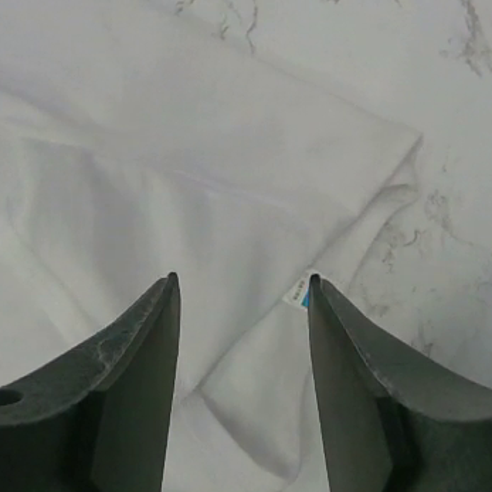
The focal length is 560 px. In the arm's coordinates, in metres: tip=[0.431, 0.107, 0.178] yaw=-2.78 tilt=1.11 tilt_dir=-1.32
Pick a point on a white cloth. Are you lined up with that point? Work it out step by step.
White cloth: pixel (27, 145)
Spot straight below the gripper: (179, 321)
Error right in the image ≈ -0.086 m
Error up in the image ≈ 0.095 m
Image right, in the arm's axes = (cos(yaw), sin(yaw)) = (cos(-2.78), sin(-2.78)) = (-0.935, -0.354)
Image up, in the arm's axes = (-sin(yaw), cos(yaw)) = (0.354, -0.935)
Move = error right × image right + error up × image up = -0.086 × (-0.935, -0.354) + 0.095 × (0.354, -0.935) = (0.114, -0.058) m
New position = tip + move = (0.431, 0.107) + (0.114, -0.058) = (0.545, 0.049) m
Length of the move = √(0.114² + (-0.058)²) = 0.128 m
Lined up (within 0.02 m)? 0.128 ≥ 0.02, so no
